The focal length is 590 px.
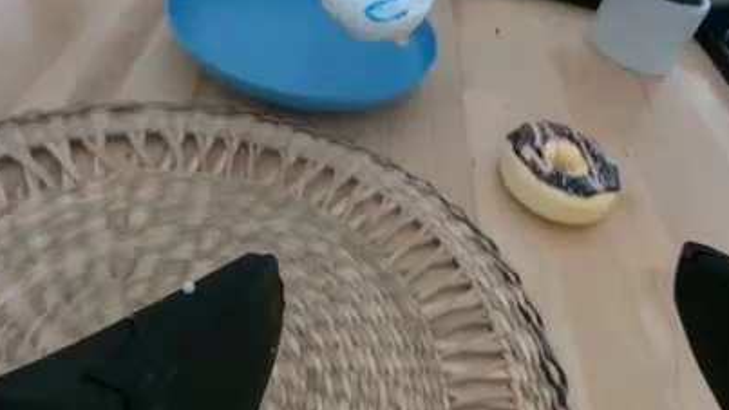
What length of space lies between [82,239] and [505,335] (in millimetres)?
211

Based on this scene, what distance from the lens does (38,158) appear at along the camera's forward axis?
0.322 metres

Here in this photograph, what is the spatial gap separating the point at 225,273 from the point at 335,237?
0.228m

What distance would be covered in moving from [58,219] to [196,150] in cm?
8.1

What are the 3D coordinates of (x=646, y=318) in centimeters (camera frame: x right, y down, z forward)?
(16.4, 6.6, 32.8)

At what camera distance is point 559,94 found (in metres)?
0.480

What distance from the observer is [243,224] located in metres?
0.316

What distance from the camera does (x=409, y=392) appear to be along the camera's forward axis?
0.880ft

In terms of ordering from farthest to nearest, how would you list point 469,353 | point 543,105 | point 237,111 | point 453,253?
point 543,105, point 237,111, point 453,253, point 469,353

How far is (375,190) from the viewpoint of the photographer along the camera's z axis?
35.2cm

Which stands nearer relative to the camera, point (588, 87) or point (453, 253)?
point (453, 253)

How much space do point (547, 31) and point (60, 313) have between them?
47.9cm

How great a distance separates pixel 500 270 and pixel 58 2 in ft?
1.180

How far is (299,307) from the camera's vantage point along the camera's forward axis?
0.945ft

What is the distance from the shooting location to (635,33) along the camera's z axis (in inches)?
20.24

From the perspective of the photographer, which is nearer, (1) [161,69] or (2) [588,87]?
(1) [161,69]

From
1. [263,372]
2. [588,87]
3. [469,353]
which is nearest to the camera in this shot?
[263,372]

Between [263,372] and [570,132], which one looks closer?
[263,372]

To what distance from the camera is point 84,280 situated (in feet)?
0.910

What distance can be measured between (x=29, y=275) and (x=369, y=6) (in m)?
0.205

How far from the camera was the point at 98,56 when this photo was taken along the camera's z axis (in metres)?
0.395

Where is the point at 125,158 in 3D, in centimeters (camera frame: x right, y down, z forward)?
(-12.9, -2.6, 33.4)

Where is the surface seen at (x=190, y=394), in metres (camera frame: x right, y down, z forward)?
(-0.021, 0.023, 0.075)
